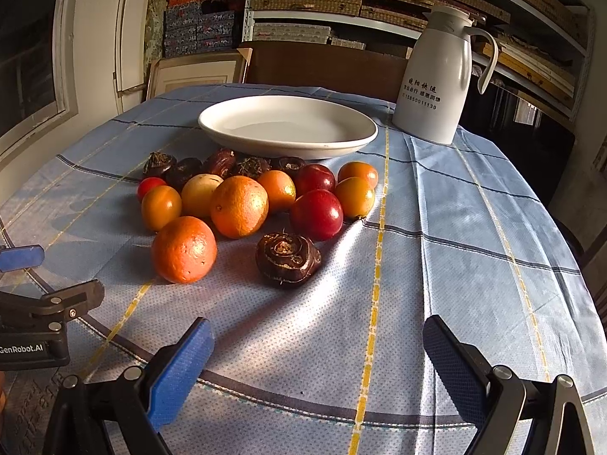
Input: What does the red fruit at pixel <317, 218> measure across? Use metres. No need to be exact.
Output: 0.04 metres
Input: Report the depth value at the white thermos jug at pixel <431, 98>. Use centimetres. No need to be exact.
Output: 40 centimetres
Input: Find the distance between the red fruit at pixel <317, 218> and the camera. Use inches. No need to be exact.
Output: 7 inches
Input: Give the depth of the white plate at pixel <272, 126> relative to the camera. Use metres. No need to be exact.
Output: 0.37 metres
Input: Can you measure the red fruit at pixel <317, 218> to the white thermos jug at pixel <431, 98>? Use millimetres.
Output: 390 millimetres
